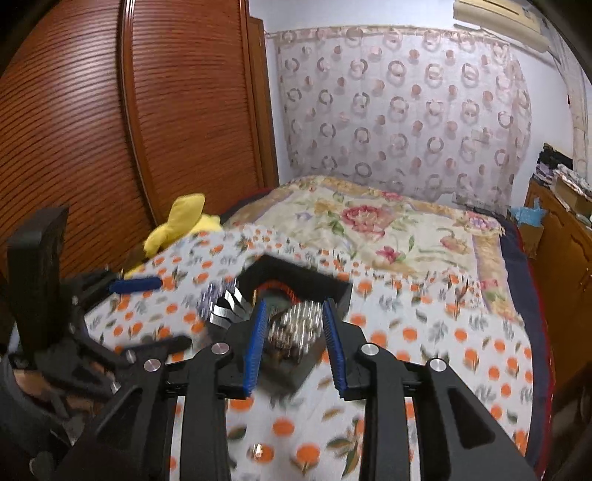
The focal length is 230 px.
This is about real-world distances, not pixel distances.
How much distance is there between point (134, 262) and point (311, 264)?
52.6cm

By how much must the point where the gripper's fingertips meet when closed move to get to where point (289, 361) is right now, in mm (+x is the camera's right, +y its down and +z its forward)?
(-7, 81, 90)

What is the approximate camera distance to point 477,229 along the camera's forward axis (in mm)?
895

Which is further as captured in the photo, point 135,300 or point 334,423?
point 135,300

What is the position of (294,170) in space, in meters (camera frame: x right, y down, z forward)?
(-0.001, -0.838, 2.300)

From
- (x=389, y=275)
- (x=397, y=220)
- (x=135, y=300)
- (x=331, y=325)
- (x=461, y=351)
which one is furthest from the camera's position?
(x=397, y=220)

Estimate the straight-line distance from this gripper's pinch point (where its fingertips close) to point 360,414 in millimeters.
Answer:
148

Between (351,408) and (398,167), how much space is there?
1.996 meters

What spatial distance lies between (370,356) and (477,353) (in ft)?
0.834

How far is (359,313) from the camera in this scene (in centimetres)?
28.1

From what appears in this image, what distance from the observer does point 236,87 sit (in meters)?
0.956

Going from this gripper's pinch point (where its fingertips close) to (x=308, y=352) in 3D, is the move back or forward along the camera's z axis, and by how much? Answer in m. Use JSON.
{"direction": "forward", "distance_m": 0.057}

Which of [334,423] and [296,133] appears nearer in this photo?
[334,423]

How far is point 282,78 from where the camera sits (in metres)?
1.756

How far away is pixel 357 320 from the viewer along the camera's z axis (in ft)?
0.893

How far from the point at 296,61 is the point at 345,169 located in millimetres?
1191

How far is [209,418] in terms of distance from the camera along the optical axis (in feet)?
0.150

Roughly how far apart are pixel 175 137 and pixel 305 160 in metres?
1.583

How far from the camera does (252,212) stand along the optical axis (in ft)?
3.504

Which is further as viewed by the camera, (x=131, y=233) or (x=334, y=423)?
(x=131, y=233)

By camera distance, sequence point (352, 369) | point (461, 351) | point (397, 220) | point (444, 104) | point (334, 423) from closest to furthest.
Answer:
point (352, 369)
point (334, 423)
point (461, 351)
point (397, 220)
point (444, 104)

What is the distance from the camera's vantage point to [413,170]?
169.5 centimetres

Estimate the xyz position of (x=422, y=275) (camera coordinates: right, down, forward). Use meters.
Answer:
(0.440, 0.089, 0.696)

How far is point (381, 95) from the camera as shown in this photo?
1471mm

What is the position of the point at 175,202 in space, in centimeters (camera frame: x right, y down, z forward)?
(-33.8, -13.3, 57.7)

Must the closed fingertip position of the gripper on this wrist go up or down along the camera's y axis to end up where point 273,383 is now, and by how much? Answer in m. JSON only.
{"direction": "down", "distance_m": 0.106}

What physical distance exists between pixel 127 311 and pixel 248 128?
3.780ft
